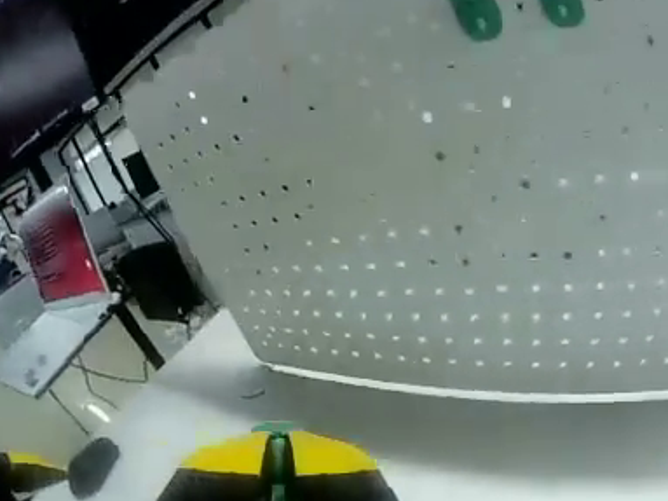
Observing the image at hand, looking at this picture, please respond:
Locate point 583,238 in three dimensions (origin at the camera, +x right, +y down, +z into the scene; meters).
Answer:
(0.165, -0.009, 0.202)

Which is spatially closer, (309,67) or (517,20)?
(517,20)

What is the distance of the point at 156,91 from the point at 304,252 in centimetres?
20.7

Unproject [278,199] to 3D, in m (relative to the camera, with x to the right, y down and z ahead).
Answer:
(-0.046, -0.042, 0.305)

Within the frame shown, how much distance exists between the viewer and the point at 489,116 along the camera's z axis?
19.5 cm

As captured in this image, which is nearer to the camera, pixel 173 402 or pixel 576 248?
pixel 576 248

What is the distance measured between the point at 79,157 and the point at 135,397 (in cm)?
630.8

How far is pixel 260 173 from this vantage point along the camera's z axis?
297 millimetres

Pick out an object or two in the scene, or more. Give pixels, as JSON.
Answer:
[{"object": "green hook", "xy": [276, 437]}]

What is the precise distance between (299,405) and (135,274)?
2484 mm

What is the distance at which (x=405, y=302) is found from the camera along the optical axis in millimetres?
302

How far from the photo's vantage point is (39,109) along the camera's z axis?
0.42 meters

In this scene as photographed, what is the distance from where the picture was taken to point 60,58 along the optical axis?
15.51 inches

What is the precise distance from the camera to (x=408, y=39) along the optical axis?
19.0 centimetres

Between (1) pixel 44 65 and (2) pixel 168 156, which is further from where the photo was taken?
(1) pixel 44 65

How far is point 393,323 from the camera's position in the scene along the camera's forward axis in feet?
1.05

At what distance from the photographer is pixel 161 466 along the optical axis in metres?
0.35

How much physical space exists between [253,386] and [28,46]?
64.6cm
